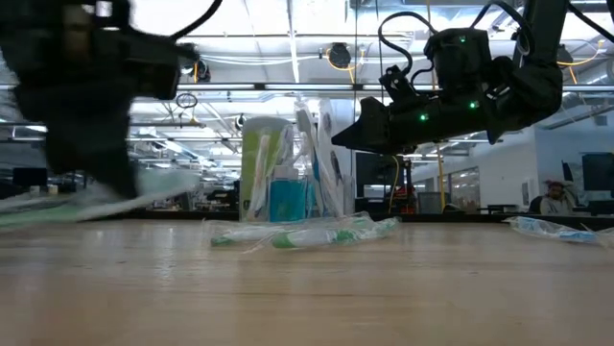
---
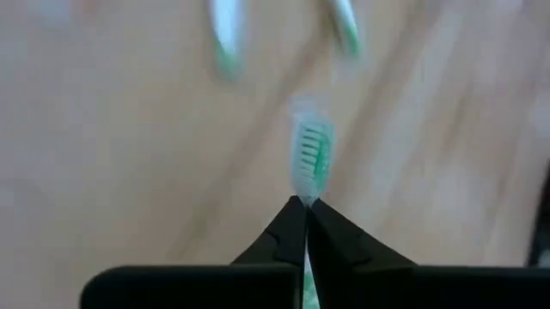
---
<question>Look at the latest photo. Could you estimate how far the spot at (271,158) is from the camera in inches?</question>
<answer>roughly 5.7 inches</answer>
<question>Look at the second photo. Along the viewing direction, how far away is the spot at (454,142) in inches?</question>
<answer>roughly 8.0 inches</answer>
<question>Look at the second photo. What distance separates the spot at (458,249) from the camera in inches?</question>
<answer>roughly 7.6 inches</answer>
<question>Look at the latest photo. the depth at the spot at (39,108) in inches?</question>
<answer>roughly 4.3 inches</answer>
